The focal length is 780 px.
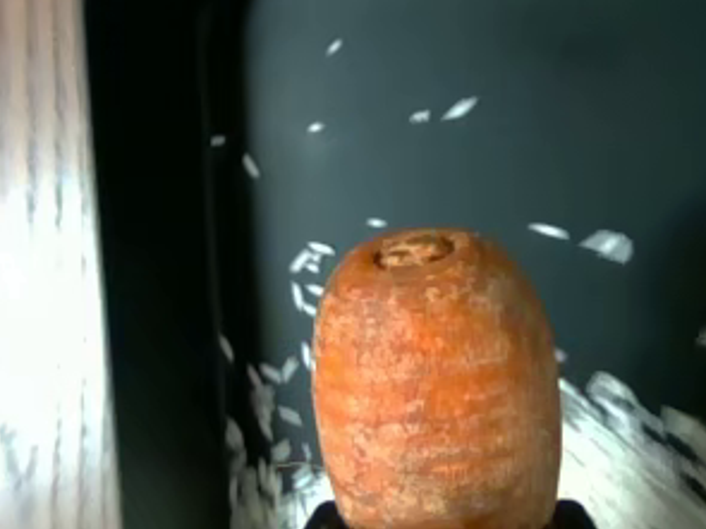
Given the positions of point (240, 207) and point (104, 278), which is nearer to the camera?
point (104, 278)

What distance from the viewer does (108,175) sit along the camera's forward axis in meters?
0.169

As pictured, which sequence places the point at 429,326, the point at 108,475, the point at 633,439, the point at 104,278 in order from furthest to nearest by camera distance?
the point at 108,475
the point at 633,439
the point at 104,278
the point at 429,326

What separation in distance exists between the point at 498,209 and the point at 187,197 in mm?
77

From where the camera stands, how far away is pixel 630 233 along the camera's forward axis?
7.24 inches

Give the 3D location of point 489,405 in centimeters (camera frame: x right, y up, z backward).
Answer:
(1.3, -1.4, -7.5)

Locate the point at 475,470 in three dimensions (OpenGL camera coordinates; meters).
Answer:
(0.012, -0.020, -0.075)

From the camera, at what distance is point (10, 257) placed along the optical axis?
0.217m

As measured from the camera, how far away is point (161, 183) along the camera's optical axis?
0.632ft

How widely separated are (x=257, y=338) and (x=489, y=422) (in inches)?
5.23

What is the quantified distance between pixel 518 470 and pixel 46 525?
0.184m

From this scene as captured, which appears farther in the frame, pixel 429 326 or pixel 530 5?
pixel 530 5

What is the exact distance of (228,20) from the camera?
197mm

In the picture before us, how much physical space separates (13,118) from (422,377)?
0.578ft

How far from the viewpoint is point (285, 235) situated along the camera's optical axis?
0.199 meters

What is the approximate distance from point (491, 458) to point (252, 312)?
5.23 inches

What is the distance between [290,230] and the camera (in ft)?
0.652

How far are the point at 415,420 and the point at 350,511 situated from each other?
0.013 metres

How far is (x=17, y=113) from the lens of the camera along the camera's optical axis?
21.4cm

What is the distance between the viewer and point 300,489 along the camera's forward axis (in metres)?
0.204

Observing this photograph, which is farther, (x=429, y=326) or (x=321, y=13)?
(x=321, y=13)

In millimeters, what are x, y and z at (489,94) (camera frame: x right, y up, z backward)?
(33, 41, -187)

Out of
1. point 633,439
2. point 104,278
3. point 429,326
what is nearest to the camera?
point 429,326
